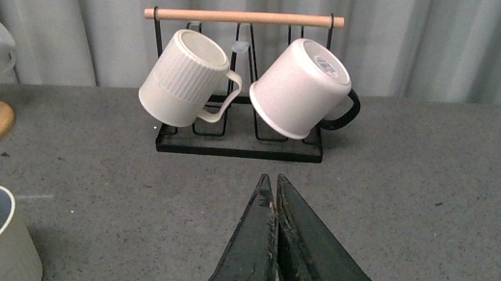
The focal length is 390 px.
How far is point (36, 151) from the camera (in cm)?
52.2
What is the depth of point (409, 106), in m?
0.627
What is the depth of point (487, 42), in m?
0.589
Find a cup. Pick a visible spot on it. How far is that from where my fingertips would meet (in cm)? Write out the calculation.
Where the fingertips would meet: at (261, 184), depth ≈ 10.0 cm
Cup: at (191, 66), depth ≈ 42.8 cm
Forward = object depth − fingertip depth = 42.8 − 10.0 = 32.8 cm
Right of the fingertips ≈ -5.3 cm
Down from the fingertips ≈ -5.7 cm
Straight-line distance = √(forward² + right² + down²) = √(32.8² + (-5.3)² + (-5.7)²) = 33.7 cm
